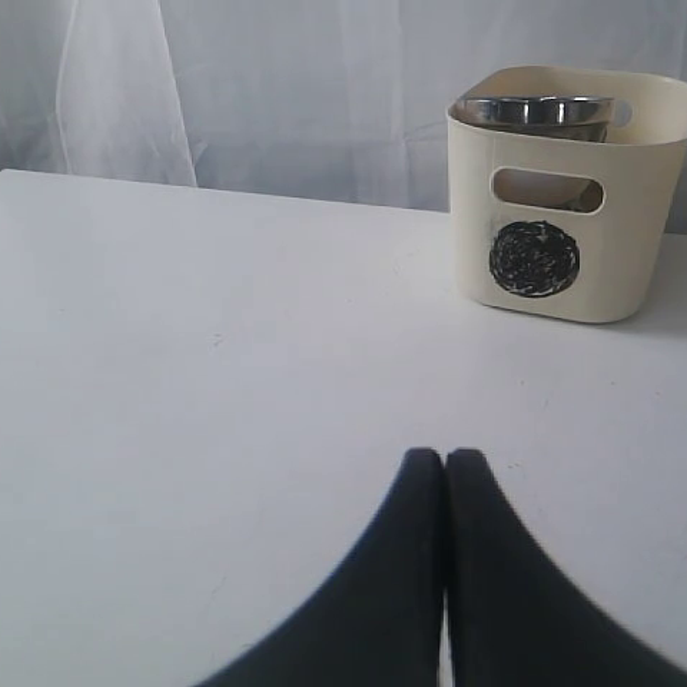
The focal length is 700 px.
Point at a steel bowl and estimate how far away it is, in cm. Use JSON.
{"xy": [533, 112], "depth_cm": 69.2}
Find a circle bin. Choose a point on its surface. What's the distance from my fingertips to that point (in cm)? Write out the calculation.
Where the fingertips would meet: pixel (443, 499), depth ≈ 12.0 cm
Circle bin: pixel (571, 193), depth ≈ 58.4 cm
Ahead = object depth - fingertip depth = 58.4 - 12.0 = 46.4 cm
Right of the fingertips ≈ 11.3 cm
Down from the fingertips ≈ -13.0 cm
Total distance = √(ahead² + right² + down²) = √(46.4² + 11.3² + (-13.0)²) = 49.5 cm
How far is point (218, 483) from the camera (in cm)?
40.8
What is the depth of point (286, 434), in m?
0.450
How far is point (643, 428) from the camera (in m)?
0.470
